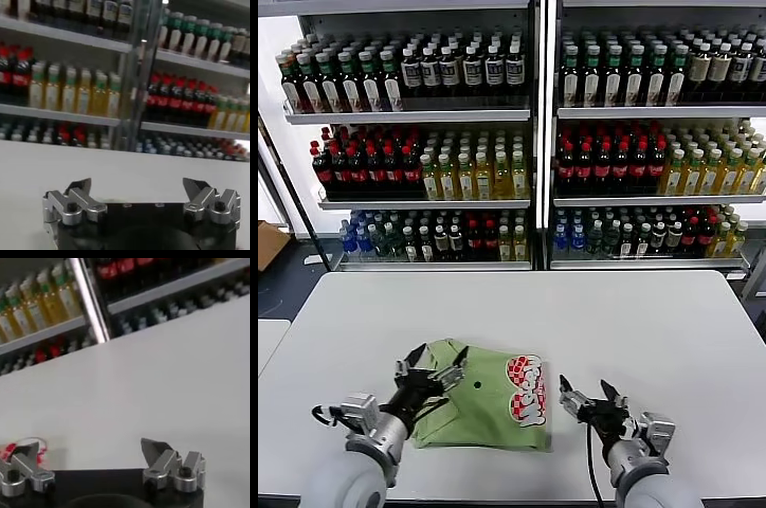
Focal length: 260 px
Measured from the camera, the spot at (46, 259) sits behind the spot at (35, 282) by 0.189 metres.
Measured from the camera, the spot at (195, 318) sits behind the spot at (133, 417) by 0.192 metres.
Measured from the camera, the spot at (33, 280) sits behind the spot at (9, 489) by 0.931 metres.
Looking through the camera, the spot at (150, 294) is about 1.056 metres away.
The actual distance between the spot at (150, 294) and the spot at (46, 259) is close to 0.595 metres.
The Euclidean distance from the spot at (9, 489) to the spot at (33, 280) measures 1.103 metres.
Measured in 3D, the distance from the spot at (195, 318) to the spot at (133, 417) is 0.287 metres.
